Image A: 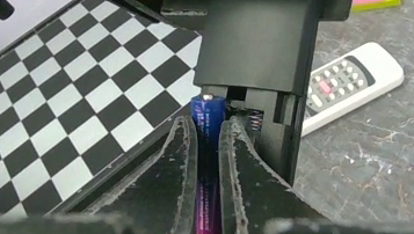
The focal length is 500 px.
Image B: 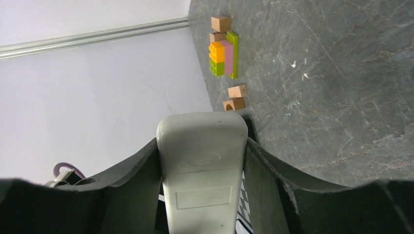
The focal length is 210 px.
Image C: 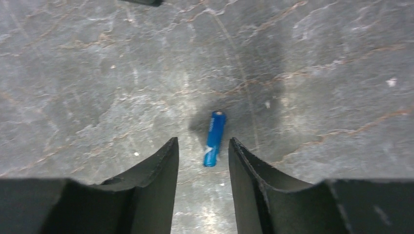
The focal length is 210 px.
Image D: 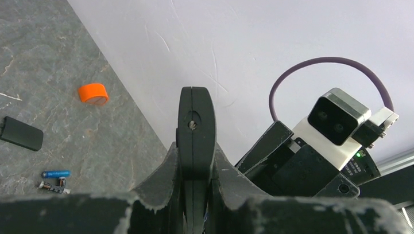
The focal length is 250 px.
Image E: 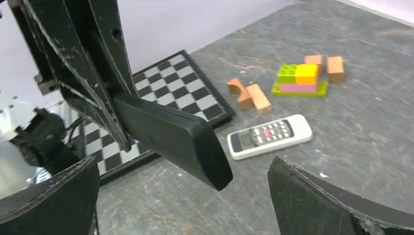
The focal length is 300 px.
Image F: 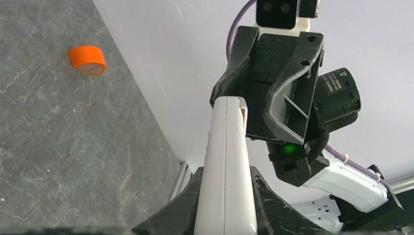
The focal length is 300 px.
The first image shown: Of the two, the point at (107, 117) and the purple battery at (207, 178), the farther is the point at (107, 117).
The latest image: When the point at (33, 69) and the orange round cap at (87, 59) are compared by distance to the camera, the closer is the point at (33, 69).
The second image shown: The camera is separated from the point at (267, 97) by 364 mm.
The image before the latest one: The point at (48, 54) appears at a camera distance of 207 mm.
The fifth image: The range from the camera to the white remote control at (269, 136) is 490 mm.
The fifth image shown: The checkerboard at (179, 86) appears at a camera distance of 666 mm.
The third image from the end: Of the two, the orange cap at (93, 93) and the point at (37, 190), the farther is the orange cap at (93, 93).
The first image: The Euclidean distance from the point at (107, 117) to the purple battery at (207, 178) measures 441 mm.
